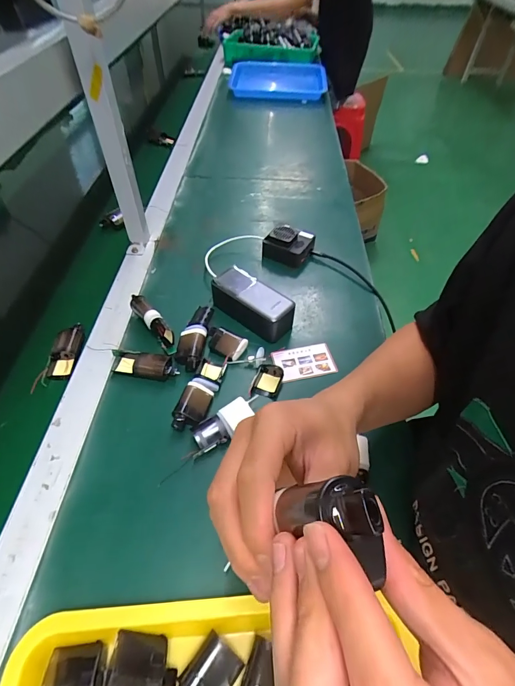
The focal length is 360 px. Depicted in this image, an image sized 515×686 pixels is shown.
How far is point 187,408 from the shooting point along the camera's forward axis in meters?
0.432

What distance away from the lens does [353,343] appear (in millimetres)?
562

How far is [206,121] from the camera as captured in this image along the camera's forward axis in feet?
3.659

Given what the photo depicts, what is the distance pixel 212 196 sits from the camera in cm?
80.6

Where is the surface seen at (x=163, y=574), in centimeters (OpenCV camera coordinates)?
(-9.2, 22.5, 34.7)

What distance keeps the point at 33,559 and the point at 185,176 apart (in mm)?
786

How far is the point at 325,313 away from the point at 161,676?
18.35 inches

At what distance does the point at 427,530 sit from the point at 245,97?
1.456 metres

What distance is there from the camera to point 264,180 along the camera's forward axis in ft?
2.711

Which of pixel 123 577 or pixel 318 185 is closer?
pixel 123 577

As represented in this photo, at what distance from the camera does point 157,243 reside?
0.683 meters

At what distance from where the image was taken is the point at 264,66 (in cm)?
144.9

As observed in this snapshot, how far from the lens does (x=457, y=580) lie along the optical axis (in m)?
0.270

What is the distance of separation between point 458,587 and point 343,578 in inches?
9.33

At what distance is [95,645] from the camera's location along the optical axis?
311 mm

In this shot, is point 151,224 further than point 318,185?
No

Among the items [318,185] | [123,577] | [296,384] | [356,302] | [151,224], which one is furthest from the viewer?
[318,185]

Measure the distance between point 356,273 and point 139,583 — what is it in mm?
544

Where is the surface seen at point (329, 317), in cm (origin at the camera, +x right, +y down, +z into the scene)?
(11.5, -4.2, 57.2)

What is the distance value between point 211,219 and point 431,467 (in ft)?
2.011

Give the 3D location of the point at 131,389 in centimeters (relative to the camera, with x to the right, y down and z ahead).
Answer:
(-17.1, 6.3, 48.3)

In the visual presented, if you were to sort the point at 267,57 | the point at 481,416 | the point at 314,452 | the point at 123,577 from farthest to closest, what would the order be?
the point at 267,57, the point at 123,577, the point at 481,416, the point at 314,452

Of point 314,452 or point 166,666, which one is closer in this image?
point 314,452
